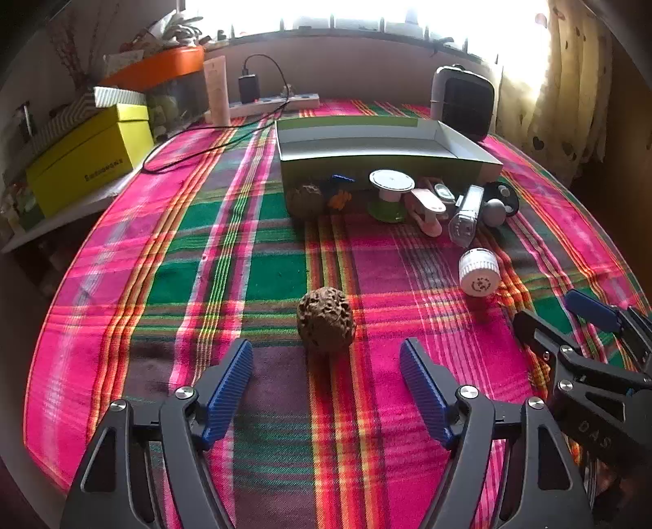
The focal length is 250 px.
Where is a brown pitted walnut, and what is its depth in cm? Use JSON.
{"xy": [326, 322], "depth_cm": 10.5}
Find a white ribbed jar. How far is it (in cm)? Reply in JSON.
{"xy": [480, 271], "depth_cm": 12.7}
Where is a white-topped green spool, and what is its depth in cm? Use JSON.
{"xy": [388, 193], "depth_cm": 17.3}
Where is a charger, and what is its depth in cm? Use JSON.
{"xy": [249, 89], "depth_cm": 41.7}
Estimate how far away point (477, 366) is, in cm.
11.2
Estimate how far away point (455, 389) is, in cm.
7.3
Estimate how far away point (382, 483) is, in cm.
7.9
